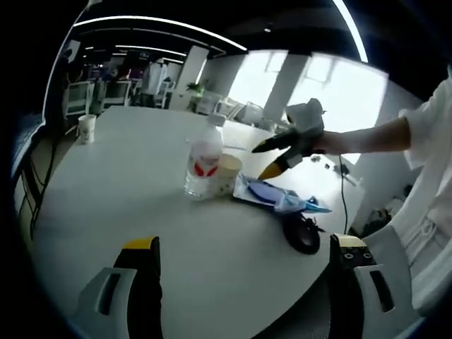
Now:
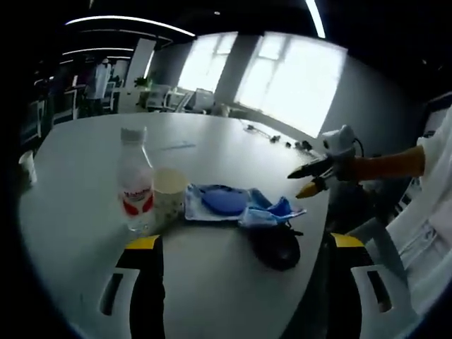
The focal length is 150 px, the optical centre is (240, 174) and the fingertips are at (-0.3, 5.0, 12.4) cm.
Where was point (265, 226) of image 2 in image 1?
[294, 210]
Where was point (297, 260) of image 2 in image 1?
[317, 250]
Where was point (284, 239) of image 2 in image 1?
[309, 231]
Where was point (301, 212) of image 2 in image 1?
[325, 208]
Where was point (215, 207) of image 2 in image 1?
[258, 194]
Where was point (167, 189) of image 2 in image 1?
[227, 167]
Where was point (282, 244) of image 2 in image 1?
[305, 234]
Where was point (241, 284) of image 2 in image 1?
[268, 253]
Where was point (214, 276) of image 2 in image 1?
[247, 241]
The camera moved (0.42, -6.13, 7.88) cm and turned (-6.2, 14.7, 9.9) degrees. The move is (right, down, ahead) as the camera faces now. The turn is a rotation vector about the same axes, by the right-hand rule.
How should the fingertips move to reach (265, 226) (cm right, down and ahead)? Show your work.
Match in image 1: (294, 210)
Lens distortion: small
With the camera's turn undone = (294, 210) rotated by (6.2, -14.7, -9.9) degrees = (257, 186)
Shift in y = 186 - 226 = -40 px
Pixels from centre = 186 - 174 = 12 px
Depth = (focal length · move down - pixels from centre · move ahead) / shift = (150 · (-6.13) - 12 · 7.88) / (-40) = (-919.5 - 94.56) / (-40) = -1014.06 / (-40) = 25.4 cm
Right of the camera ≈ 4.4 cm
Down from the camera ≈ 9.3 cm
Offset = (right, down, depth) - fingertips = (4.4, 9.3, 25.4) - (-0.3, 5.0, 12.4) = (4.7, 4.3, 13.0) cm
Between the fingers? no
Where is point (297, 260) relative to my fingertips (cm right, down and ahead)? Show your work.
Match in image 1: (317, 250)
Lens distortion: too large to triangulate
Depth by eye ≈ 25.5 cm
Right of the camera ≈ 11.7 cm
Down from the camera ≈ 17.7 cm
Offset = (right, down, depth) - fingertips = (11.7, 17.7, 25.5) - (-0.3, 5.0, 12.4) = (12.0, 12.7, 13.1) cm
Between the fingers? no
